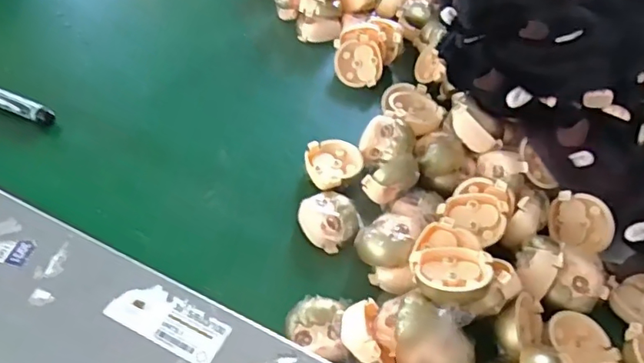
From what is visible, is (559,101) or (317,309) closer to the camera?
(317,309)

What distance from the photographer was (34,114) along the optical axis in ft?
1.57

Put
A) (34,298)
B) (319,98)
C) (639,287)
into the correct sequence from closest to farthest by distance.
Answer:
(34,298)
(639,287)
(319,98)

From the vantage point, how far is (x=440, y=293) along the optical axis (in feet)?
1.12

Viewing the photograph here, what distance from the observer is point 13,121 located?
19.11 inches

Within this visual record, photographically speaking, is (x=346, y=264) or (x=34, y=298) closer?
(x=34, y=298)

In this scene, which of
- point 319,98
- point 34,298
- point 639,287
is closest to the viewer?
point 34,298

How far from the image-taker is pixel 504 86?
0.41 meters

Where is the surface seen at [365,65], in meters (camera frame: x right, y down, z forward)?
(0.044, -0.116, 0.541)

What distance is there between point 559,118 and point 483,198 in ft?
0.28

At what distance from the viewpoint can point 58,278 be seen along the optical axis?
366 mm

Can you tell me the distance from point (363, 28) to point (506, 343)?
0.33m

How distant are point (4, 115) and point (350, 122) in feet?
1.04

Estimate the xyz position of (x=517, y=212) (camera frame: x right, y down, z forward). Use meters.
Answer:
(0.147, 0.023, 0.405)

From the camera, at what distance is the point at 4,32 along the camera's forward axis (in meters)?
1.02

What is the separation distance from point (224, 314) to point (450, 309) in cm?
14.6

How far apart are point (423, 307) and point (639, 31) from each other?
0.862ft

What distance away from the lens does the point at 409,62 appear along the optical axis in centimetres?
58.8

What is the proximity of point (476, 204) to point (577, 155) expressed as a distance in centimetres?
8.7

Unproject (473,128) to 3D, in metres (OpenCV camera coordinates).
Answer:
(0.126, -0.044, 0.447)

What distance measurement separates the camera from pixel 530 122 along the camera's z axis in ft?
1.41

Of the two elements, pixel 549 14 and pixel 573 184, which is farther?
pixel 573 184

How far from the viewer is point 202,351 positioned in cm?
33.9
